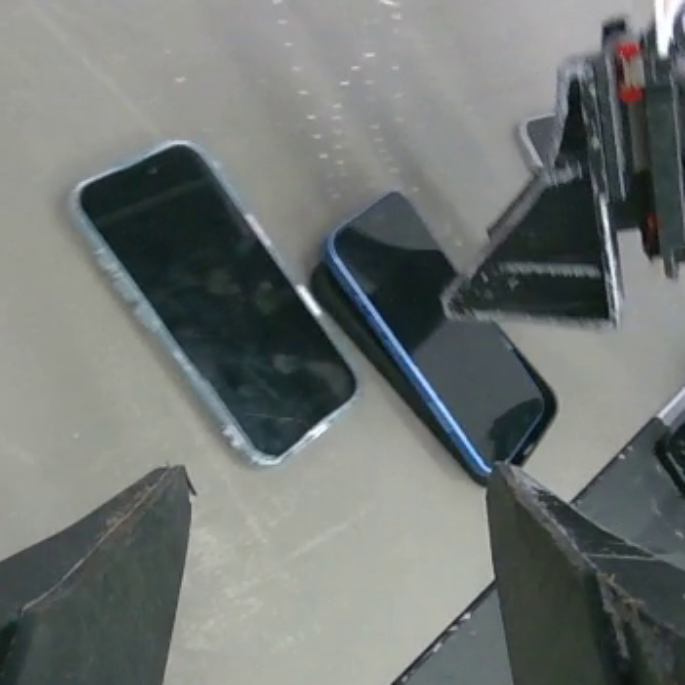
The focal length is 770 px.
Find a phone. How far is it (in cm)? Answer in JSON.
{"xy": [184, 250], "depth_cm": 34.3}
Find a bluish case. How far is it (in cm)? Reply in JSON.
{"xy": [106, 258], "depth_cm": 32.5}
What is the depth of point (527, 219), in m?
0.30
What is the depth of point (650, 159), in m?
0.29
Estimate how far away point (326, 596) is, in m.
0.34
